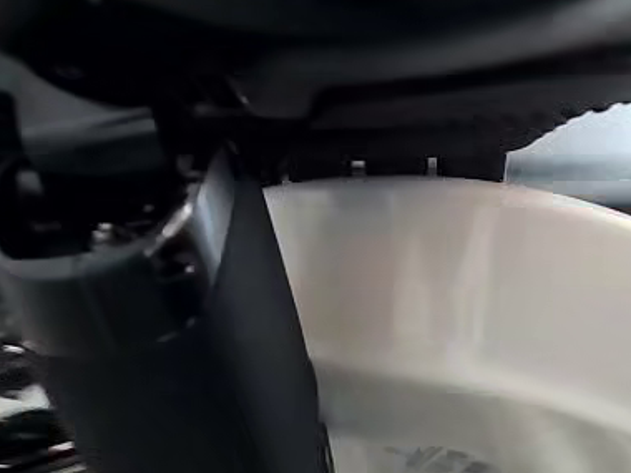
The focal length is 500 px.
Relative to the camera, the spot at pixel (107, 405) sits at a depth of 0.063 m.
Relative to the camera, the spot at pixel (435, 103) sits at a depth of 0.063 m.
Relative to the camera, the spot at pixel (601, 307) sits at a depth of 0.097 m.
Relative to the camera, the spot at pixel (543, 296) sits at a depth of 0.093 m.
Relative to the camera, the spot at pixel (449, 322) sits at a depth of 0.092 m.
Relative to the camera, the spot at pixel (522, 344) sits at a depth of 0.093 m.
